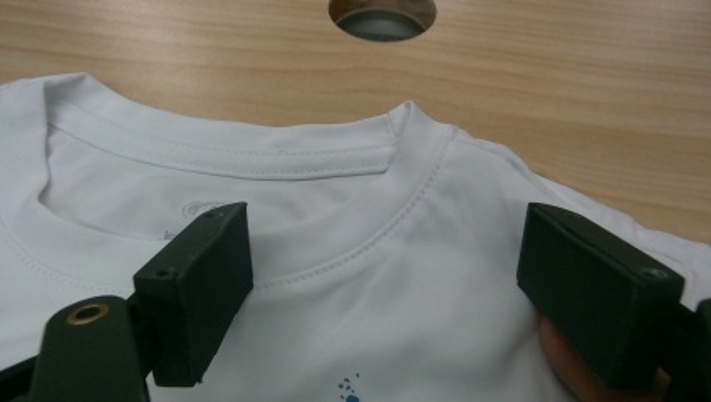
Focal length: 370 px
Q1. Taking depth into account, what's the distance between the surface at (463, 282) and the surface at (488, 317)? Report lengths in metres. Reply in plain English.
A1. I get 0.010m.

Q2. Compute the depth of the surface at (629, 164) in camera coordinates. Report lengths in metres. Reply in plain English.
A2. The surface at (629, 164) sits about 0.124m away.

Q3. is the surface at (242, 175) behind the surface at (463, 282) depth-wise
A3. Yep.

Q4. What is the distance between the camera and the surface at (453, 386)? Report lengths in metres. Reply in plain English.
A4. Its depth is about 0.080m.

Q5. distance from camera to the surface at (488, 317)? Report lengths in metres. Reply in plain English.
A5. The surface at (488, 317) sits about 0.086m away.

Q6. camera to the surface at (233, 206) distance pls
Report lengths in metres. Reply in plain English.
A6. Maybe 0.087m.

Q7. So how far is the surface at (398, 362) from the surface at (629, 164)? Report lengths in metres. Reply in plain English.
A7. About 0.106m.

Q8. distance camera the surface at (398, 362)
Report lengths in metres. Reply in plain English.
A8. That's 0.082m.

